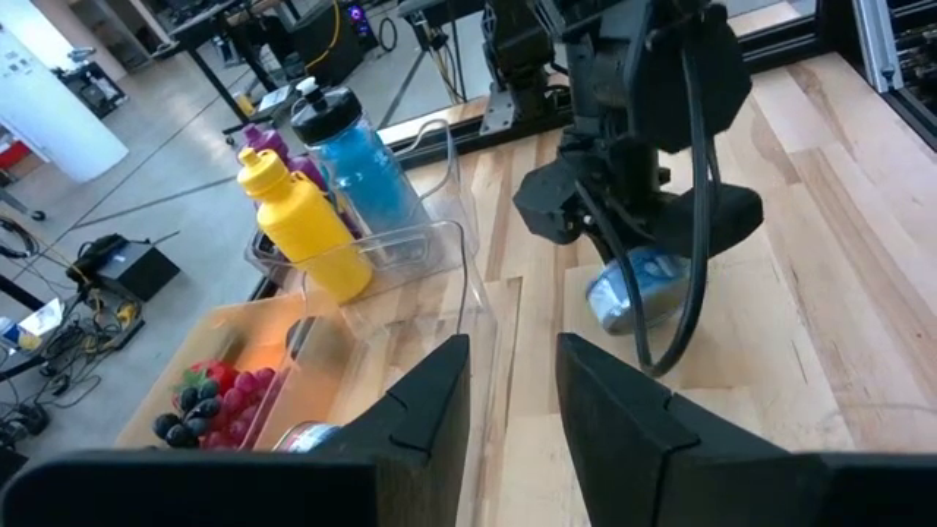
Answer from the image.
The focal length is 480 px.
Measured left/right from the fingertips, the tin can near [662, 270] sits 4.7 in to the right.
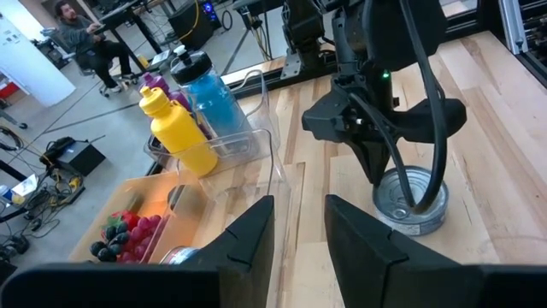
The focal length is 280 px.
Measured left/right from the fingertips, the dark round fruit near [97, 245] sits 11.2 in to the left.
